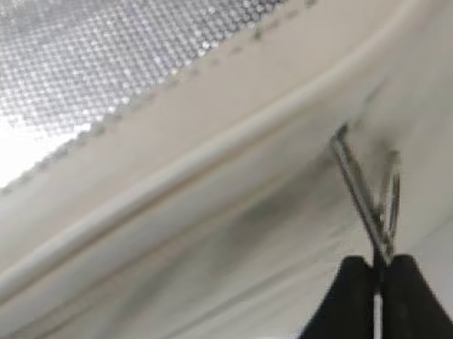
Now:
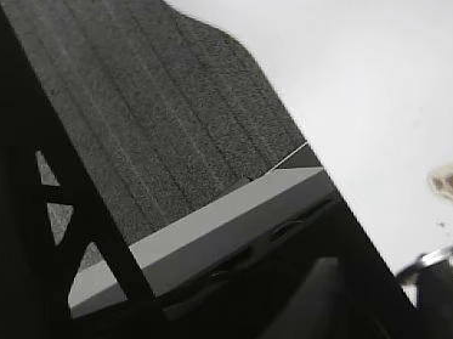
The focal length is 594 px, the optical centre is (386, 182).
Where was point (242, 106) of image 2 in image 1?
hidden
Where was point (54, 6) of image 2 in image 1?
out of view
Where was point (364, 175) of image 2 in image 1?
out of view
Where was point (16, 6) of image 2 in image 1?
out of view
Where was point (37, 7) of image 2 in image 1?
out of view
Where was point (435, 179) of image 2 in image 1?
out of view
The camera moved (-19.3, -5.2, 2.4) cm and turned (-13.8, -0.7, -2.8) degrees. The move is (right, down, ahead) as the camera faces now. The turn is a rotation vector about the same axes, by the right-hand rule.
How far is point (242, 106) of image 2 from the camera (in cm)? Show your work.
Match in image 1: hidden, so can't triangulate
Depth ≈ 111.6 cm
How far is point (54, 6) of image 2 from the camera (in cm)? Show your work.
Match in image 1: out of view, so can't triangulate
Depth ≈ 125.2 cm
